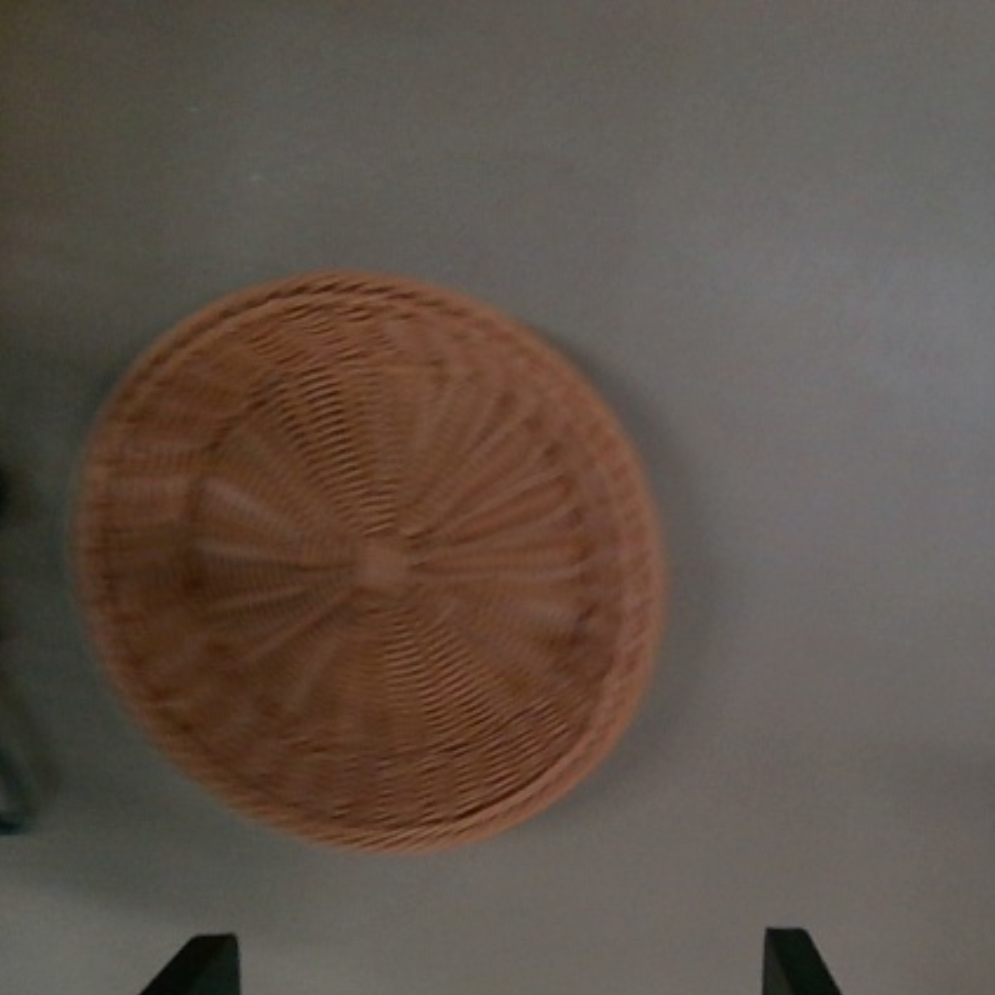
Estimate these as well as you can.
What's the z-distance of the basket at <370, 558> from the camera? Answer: Roughly 0.477 metres
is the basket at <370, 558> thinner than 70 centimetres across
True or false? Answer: True
